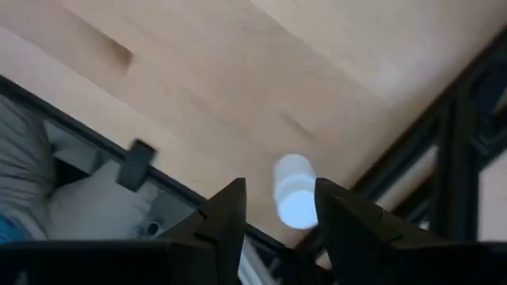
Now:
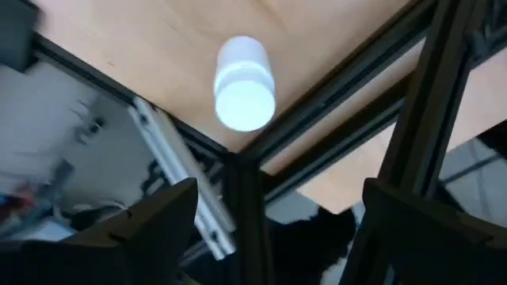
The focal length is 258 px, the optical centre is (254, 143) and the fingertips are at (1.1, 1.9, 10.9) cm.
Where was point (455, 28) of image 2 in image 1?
[456, 139]
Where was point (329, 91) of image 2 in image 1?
[366, 191]
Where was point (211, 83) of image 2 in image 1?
[272, 193]
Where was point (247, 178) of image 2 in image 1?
[305, 273]
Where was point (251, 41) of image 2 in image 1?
[298, 157]
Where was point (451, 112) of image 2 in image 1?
[476, 205]
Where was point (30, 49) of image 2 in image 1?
[144, 176]
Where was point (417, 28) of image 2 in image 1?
[426, 139]
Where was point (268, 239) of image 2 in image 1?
out of view
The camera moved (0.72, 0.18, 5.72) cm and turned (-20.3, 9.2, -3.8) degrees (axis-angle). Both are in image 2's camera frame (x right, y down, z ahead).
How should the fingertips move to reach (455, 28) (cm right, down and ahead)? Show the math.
Same point in image 1: (456, 139)
Lens distortion: small
With the camera's turn undone = (456, 139) rotated by (20.3, -9.2, 3.8) degrees = (408, 60)
Parallax in x = 408 − 455 = -47 px
Pixels from centre = 408 − 254 = 154 px
Depth = (focal length × move right − pixels from centre × move ahead) ÷ parallax = (258 × 0.72 − 154 × 5.72) ÷ (-47) = (185.76 − 880.88) ÷ (-47) = -695.12 ÷ (-47) = 14.8 cm
Right of the camera ≈ 11.7 cm
Down from the camera ≈ -6.7 cm
From the fingertips = (right, down, depth) − fingertips = (11.7, -6.7, 14.8) − (1.1, 1.9, 10.9) = (10.6, -8.6, 3.9) cm
Is that point where the fingertips would close? no
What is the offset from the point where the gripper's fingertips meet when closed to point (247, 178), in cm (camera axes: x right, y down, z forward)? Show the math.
Same point in image 1: (305, 273)
Lens distortion: small
With the camera's turn undone = (305, 273) rotated by (20.3, -9.2, 3.8) degrees = (255, 172)
Parallax in x = 255 − 247 = 8 px, too small to triangulate
Depth by eye ≈ 24.4 cm
Right of the camera = (x − centre x) × depth ÷ focal length = (247 − 254) × 24.4 ÷ 258 = -0.7 cm
Down from the camera = (y − centre y) × depth ÷ focal length = (178 − 143) × 24.4 ÷ 258 = 3.3 cm
From the fingertips = (right, down, depth) − fingertips = (-0.7, 3.3, 24.4) − (1.1, 1.9, 10.9) = (-1.8, 1.4, 13.5) cm
Is that point where the fingertips would close? no
